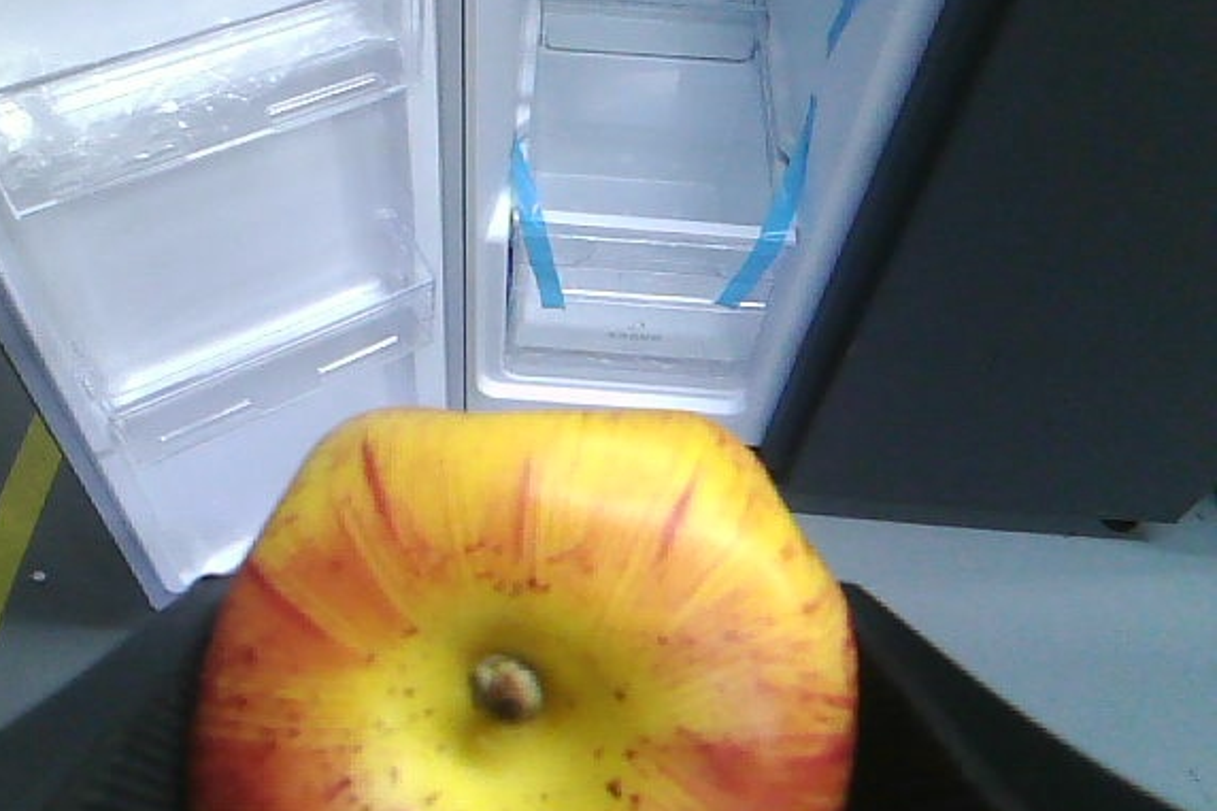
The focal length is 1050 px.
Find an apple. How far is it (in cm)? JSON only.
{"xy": [524, 660], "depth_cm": 8.6}
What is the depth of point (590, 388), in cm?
127.4
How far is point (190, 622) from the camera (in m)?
0.098
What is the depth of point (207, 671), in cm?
9.8
